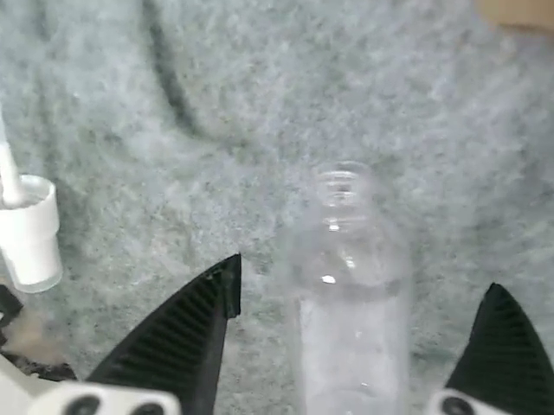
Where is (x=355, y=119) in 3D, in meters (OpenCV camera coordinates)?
(0.023, -0.029, 0.126)

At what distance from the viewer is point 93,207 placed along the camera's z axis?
0.490ft

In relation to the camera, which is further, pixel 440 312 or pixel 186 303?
pixel 440 312

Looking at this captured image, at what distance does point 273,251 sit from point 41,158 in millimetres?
91

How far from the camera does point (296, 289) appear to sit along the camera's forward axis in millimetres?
158

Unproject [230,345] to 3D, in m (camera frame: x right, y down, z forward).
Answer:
(-0.025, 0.062, 0.176)

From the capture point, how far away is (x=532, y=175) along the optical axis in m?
0.129

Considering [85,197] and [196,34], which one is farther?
[85,197]

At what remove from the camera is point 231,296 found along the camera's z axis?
118 millimetres

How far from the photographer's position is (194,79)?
0.407 ft

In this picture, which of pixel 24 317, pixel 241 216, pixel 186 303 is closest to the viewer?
pixel 186 303

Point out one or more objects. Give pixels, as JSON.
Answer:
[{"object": "clear bottle", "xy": [351, 286]}]

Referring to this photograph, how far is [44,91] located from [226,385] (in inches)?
5.76

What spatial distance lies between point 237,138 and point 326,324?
8.7 centimetres

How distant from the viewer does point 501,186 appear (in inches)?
5.18

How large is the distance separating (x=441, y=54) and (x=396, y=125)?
0.078ft

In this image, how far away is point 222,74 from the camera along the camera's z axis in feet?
0.403

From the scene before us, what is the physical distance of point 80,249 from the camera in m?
0.159
